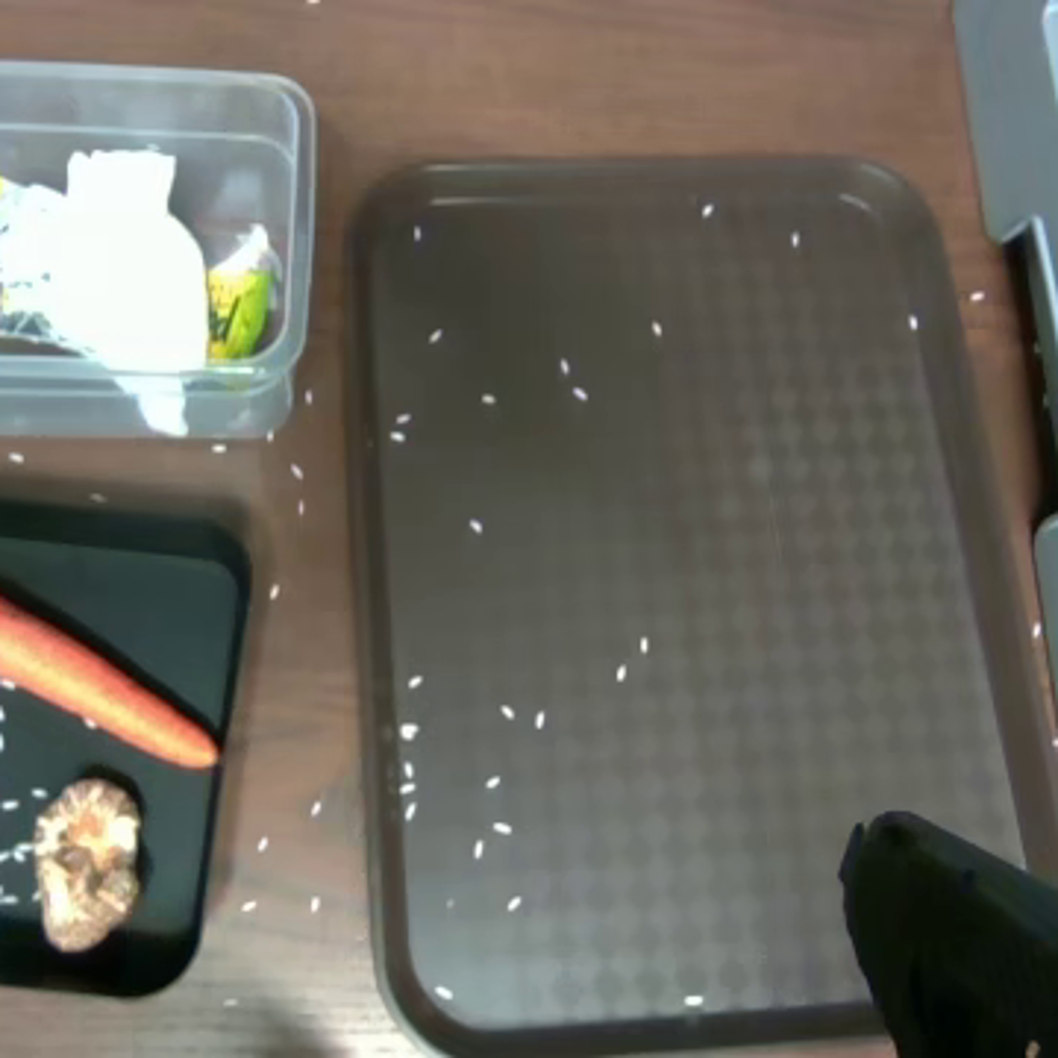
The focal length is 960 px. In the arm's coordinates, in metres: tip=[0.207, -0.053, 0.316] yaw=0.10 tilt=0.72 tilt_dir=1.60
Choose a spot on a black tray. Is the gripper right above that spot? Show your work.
Black tray: pixel (706, 489)
Where the gripper would land: (344, 808)
Offset right in the image ≈ 0.165 m
Offset up in the image ≈ 0.146 m
Image right, in the arm's axes = (cos(yaw), sin(yaw)) = (cos(0.10), sin(0.10)) = (0.995, 0.100)
Image up, in the arm's axes = (-sin(yaw), cos(yaw)) = (-0.100, 0.995)
Move = offset right · image right + offset up · image up = 0.165 · (0.995, 0.100) + 0.146 · (-0.100, 0.995) = (0.150, 0.162) m
New position = tip + move = (0.207, -0.053) + (0.150, 0.162) = (0.357, 0.109) m
Distance to move = √(0.150² + 0.162²) = 0.221 m
Lined up (within 0.02 m)? 0.221 ≥ 0.02, so no
